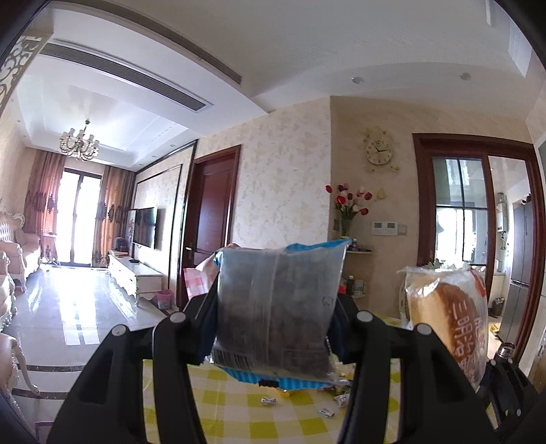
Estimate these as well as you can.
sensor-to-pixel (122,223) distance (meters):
4.33
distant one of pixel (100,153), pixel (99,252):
pixel (99,252)
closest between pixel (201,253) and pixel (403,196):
pixel (403,196)
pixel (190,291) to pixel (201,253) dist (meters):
1.27
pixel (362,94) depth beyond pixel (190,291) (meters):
0.21
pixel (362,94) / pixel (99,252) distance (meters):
5.84
